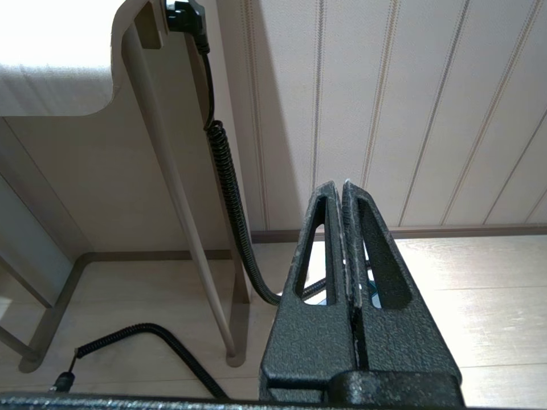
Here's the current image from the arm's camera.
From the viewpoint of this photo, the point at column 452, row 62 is 65 cm away.
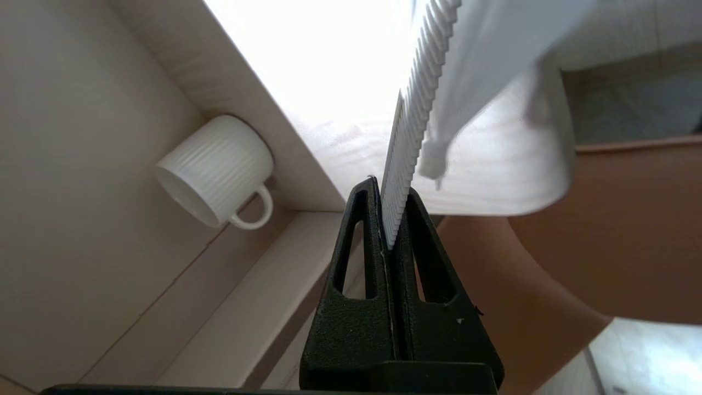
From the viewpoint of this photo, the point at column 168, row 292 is 40 cm away.
